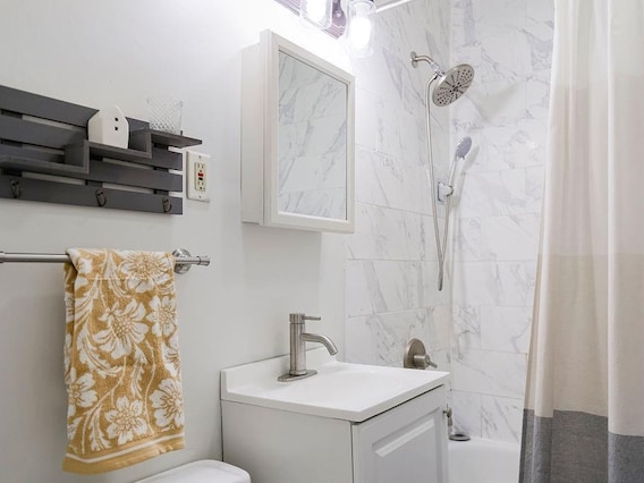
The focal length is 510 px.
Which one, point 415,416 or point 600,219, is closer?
point 600,219

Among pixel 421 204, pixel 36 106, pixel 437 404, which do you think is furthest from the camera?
pixel 421 204

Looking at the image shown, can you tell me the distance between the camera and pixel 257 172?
145cm

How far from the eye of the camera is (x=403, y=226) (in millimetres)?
2304

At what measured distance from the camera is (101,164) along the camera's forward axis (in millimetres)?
1133

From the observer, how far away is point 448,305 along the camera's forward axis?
269cm

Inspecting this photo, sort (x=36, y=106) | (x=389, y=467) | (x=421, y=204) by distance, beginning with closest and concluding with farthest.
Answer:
(x=36, y=106)
(x=389, y=467)
(x=421, y=204)

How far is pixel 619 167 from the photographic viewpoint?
3.68ft

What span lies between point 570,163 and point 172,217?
99 centimetres

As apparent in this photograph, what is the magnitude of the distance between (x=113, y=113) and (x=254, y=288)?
0.64 metres

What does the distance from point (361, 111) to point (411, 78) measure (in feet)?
1.65

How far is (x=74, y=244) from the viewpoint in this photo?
42.9 inches

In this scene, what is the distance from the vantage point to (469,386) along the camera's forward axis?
8.60 feet

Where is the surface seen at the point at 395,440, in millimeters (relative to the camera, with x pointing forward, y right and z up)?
(1340, 192, -522)

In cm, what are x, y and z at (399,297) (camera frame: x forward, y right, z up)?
(226, 34, -25)

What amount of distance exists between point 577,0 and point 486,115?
145 cm

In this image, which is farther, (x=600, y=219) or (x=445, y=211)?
(x=445, y=211)

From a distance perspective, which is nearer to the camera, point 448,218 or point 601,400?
point 601,400

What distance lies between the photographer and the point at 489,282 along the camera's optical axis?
8.55ft

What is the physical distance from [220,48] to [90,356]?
91 centimetres

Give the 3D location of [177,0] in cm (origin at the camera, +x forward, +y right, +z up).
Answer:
(134, -37, 62)

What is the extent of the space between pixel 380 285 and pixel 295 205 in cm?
70

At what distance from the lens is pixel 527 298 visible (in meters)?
2.48
